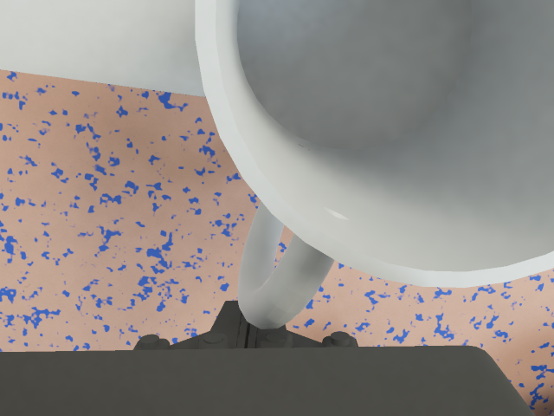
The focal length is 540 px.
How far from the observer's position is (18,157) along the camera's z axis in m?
0.195

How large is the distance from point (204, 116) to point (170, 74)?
0.061 feet

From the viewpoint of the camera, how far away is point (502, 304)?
221mm

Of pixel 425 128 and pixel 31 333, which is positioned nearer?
pixel 425 128

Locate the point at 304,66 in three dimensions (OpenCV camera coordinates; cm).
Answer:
(0.9, -4.9, 18.5)

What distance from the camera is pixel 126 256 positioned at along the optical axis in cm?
20.8

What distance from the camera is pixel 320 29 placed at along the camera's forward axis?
0.182 metres

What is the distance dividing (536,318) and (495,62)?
115 mm

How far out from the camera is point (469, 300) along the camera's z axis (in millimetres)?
220

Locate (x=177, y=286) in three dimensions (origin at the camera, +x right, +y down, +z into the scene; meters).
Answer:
(-0.039, 0.031, 0.212)

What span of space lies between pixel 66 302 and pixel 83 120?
7.3cm

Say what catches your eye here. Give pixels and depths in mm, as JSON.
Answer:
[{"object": "mug", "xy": [384, 139], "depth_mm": 194}]

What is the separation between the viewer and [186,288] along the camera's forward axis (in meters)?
0.213

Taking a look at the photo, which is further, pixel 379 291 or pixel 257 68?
pixel 379 291

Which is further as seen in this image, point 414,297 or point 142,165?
point 414,297

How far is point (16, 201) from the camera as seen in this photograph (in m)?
0.200

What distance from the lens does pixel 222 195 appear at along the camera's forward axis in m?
0.202

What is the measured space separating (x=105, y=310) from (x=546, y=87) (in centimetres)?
17.2
